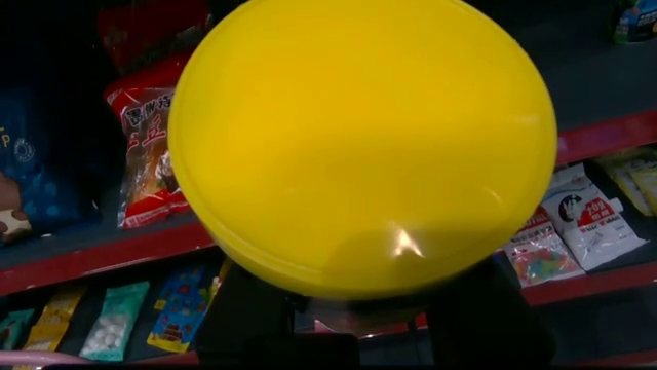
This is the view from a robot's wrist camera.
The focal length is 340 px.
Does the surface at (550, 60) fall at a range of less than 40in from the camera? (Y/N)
Y
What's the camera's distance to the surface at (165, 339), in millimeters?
about 851mm
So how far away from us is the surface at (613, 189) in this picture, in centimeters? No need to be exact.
about 75cm
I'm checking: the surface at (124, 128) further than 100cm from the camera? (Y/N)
N
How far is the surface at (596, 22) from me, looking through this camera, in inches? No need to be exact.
about 21in
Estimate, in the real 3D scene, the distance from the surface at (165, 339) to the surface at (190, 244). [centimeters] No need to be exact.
about 52cm
